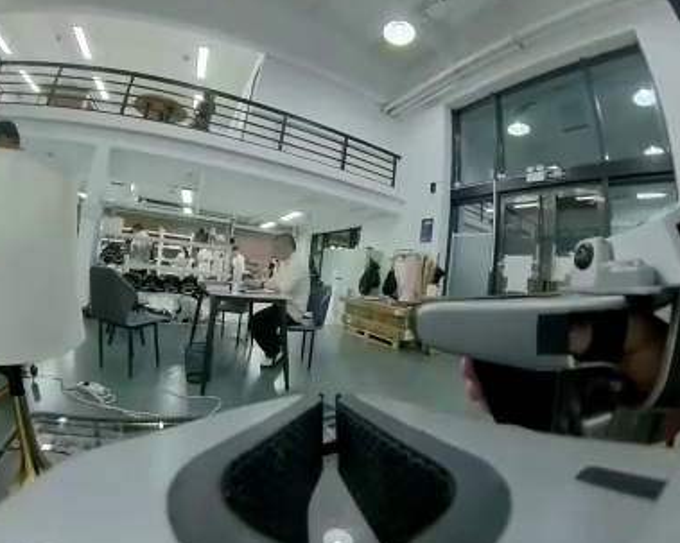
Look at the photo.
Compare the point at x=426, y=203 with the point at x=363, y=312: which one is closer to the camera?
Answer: the point at x=363, y=312
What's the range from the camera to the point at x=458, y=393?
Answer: 2.30m
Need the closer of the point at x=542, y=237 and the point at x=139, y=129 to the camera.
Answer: the point at x=139, y=129
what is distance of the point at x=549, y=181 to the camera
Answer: 3.18m
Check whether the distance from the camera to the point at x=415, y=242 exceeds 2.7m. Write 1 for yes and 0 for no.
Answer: 1
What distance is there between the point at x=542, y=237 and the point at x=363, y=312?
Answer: 2.85m
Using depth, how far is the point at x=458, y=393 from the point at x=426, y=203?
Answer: 3.57m
